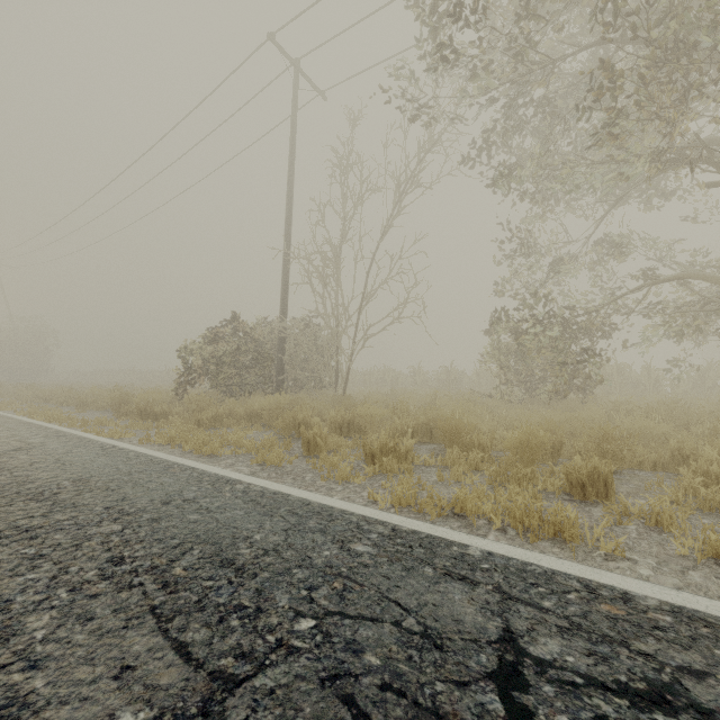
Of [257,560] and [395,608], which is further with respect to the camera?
[257,560]

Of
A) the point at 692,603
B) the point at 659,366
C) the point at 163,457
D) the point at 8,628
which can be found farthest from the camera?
the point at 659,366

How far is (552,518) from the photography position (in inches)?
91.3

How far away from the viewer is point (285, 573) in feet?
5.07

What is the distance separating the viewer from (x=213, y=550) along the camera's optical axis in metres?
1.73

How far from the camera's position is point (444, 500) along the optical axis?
286cm

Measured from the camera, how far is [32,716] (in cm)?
86

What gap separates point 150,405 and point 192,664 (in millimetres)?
8420

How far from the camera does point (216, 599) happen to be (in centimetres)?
135

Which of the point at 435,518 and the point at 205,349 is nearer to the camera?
the point at 435,518

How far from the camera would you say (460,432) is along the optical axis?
4.50m

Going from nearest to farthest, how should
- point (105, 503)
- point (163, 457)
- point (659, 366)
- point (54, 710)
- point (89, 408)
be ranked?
point (54, 710), point (105, 503), point (163, 457), point (89, 408), point (659, 366)

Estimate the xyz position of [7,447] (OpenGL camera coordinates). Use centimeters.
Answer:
(-410, -101, -419)

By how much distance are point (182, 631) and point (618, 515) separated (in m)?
2.80

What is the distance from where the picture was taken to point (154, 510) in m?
2.26

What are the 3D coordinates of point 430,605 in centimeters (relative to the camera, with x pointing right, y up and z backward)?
(26, -92, -134)

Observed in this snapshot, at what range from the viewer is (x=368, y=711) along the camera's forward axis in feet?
2.94

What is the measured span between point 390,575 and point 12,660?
1245 millimetres

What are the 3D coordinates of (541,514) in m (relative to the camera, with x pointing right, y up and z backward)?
(1.28, -1.09, -2.54)

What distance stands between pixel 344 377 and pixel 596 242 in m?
8.46

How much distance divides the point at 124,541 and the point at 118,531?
0.16 m

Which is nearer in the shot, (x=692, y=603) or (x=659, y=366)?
(x=692, y=603)

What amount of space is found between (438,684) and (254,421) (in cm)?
737
